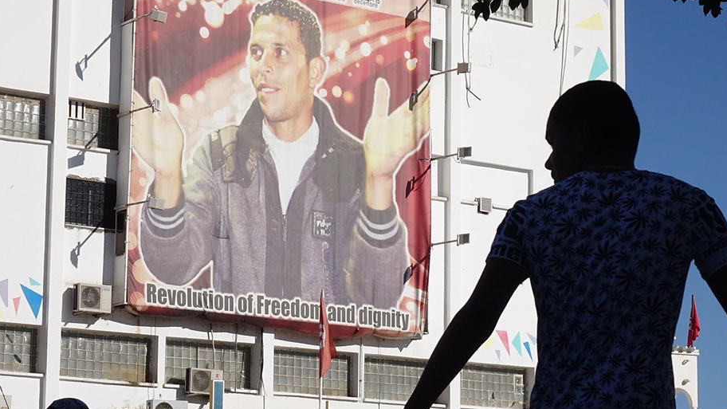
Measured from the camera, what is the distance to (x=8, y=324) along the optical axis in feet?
123

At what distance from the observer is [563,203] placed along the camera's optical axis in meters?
4.14

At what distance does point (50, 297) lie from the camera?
37654mm

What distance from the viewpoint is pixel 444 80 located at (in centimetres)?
4485

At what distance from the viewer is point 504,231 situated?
422 centimetres

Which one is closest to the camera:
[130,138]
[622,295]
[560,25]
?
[622,295]

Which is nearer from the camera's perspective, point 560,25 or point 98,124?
point 98,124

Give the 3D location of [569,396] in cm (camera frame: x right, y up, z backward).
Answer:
(50, -47, -398)

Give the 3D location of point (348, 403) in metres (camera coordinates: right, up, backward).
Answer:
(-0.38, -5.08, -41.85)

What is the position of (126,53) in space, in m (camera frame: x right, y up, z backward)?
(-5.68, 3.63, -39.49)

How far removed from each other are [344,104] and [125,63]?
5.96 metres

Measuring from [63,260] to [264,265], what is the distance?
4977mm

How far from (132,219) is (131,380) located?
3825 mm

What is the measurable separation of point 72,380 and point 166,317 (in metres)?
2.92

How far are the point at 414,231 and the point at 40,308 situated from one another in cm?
1047

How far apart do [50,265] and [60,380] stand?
8.72ft

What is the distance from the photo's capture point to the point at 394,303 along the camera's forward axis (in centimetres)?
4264

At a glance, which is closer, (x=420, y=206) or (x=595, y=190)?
(x=595, y=190)

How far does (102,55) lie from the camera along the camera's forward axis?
39321 millimetres

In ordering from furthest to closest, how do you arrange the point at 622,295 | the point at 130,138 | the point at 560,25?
the point at 560,25, the point at 130,138, the point at 622,295

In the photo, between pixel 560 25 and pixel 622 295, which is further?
pixel 560 25

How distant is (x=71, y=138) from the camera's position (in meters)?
39.1

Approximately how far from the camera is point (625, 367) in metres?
3.95
